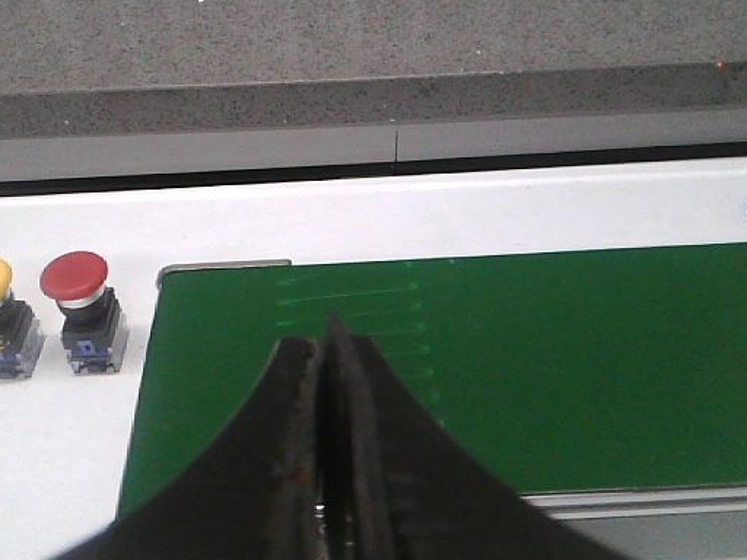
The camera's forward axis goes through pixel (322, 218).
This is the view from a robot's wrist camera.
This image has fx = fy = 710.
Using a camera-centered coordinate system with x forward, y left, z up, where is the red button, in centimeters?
(41.8, 14.3, -3.2)
